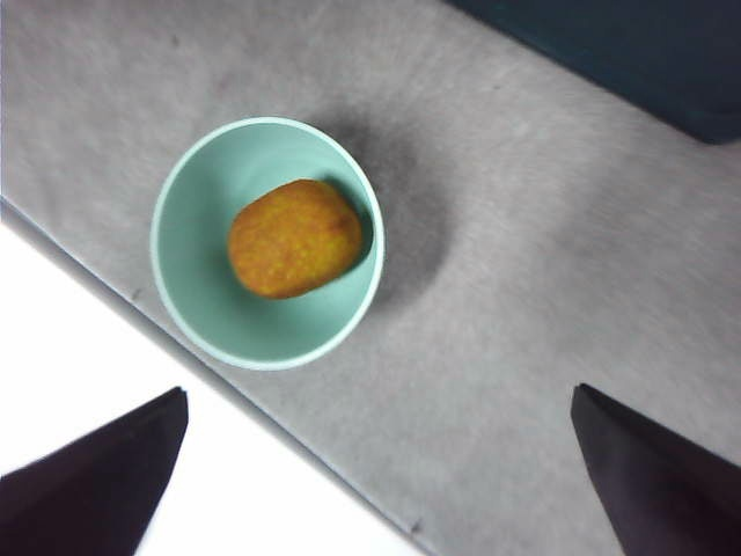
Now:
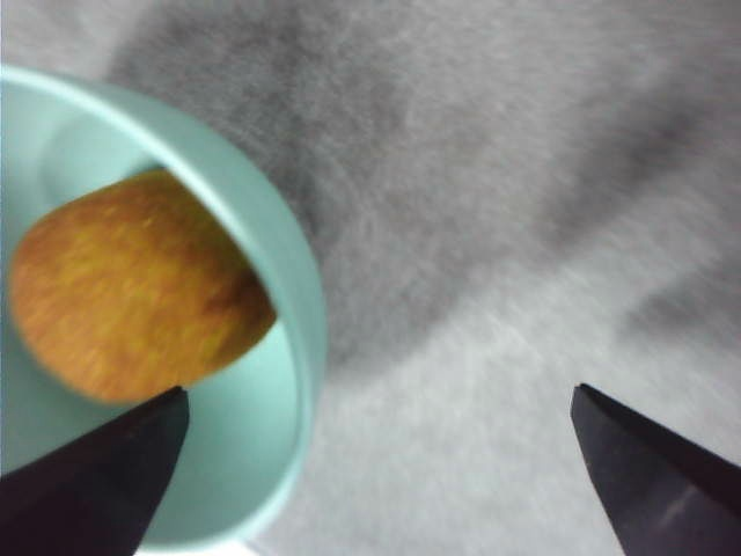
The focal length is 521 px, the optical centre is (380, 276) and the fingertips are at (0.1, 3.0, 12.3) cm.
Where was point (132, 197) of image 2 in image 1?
[299, 184]
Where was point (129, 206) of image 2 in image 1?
[300, 184]
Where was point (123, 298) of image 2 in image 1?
[293, 222]
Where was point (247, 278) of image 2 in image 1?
[347, 220]
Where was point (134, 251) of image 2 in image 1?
[301, 200]
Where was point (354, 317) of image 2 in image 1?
[394, 269]
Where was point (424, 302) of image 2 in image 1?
[432, 254]
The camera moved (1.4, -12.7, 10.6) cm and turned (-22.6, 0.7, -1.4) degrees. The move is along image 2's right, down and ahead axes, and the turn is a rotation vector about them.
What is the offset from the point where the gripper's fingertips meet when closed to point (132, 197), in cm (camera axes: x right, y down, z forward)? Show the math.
In image 1: (299, 184)
Lens distortion: small
With the camera's turn undone = (299, 184) rotated by (22.6, -0.7, 1.4) degrees = (284, -60)
Parallax in y = -60 - 197 = -257 px
Pixels from centre = -60 - 276 = -336 px
Depth = (focal length * move down - pixels from centre * move ahead) / parallax = (521 * (-12.7) - (-336) * 10.6) / (-257) = (-6616.7 - (-3561.6)) / (-257) = -3055.1 / (-257) = 11.9 cm
Right of the camera = (x - centre x) * depth / focal length = (132 - 380) * 11.9 / 521 = -5.7 cm
Down from the camera = (y - centre y) * depth / focal length = (197 - 276) * 11.9 / 521 = -1.8 cm
From the fingertips = (right, down, depth) - fingertips = (-5.7, -1.8, 11.9) - (0.1, 3.0, 12.3) = (-5.8, -4.8, -0.4) cm
Would the fingertips close on that exact spot? no
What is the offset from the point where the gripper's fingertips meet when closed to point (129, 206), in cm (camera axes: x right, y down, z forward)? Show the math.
In image 1: (300, 184)
Lens distortion: small
With the camera's turn undone = (300, 184) rotated by (22.6, -0.7, 1.4) degrees = (285, -60)
Parallax in y = -60 - 206 = -266 px
Pixels from centre = -60 - 276 = -336 px
Depth = (focal length * move down - pixels from centre * move ahead) / parallax = (521 * (-12.7) - (-336) * 10.6) / (-266) = (-6616.7 - (-3561.6)) / (-266) = -3055.1 / (-266) = 11.5 cm
Right of the camera = (x - centre x) * depth / focal length = (129 - 380) * 11.5 / 521 = -5.5 cm
Down from the camera = (y - centre y) * depth / focal length = (206 - 276) * 11.5 / 521 = -1.5 cm
From the fingertips = (right, down, depth) - fingertips = (-5.5, -1.5, 11.5) - (0.1, 3.0, 12.3) = (-5.6, -4.5, -0.8) cm
Would the fingertips close on that exact spot? no
